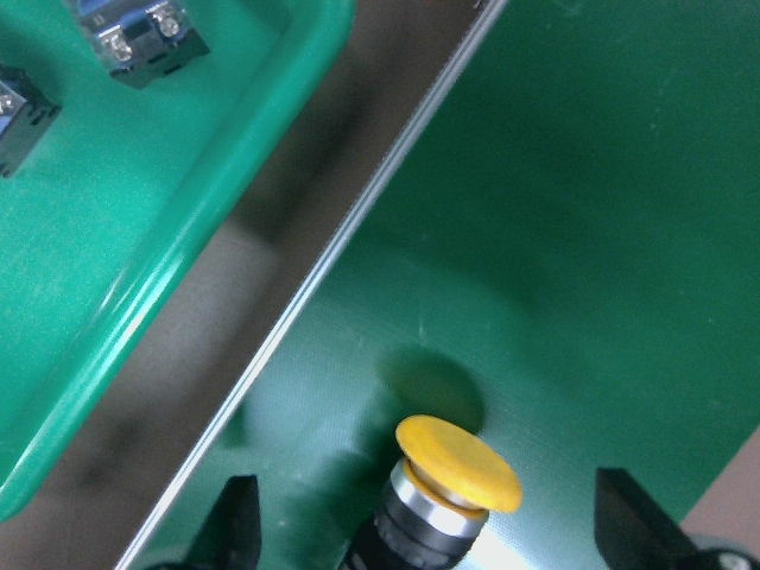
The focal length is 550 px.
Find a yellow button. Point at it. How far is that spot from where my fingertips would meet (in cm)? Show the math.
Where the fingertips would meet: pixel (423, 484), depth: about 16.0 cm
Yellow button: pixel (444, 451), depth: about 15.3 cm
Forward = object depth - fingertip depth = 15.3 - 16.0 = -0.7 cm
Right of the fingertips: about 0.5 cm
Down from the fingertips: about -1.2 cm
Straight-line distance = sqrt(forward^2 + right^2 + down^2) = sqrt((-0.7)^2 + 0.5^2 + (-1.2)^2) = 1.5 cm
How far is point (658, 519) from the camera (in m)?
0.12
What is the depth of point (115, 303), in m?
0.20
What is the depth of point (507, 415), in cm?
17.3
